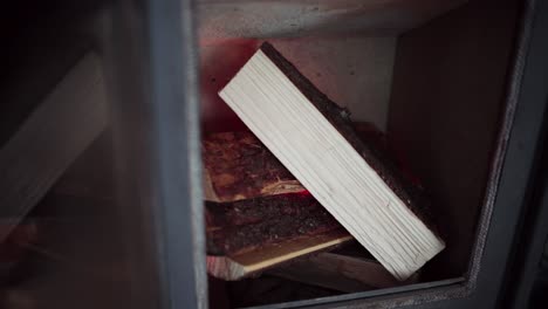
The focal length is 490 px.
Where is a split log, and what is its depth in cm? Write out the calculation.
Location: (331, 160)
Edge pixels: (245, 64), (425, 261)
Size in pixels = sqrt((425 - 245)^2 + (261 - 64)^2) = 267 px
Real size: about 28.0 cm
Depth = focal length * real size / size in pixels = 490 * 28.0 / 267 = 51.4 cm
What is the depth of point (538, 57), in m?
0.44
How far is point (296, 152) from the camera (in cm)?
50.4
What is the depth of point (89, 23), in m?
0.41
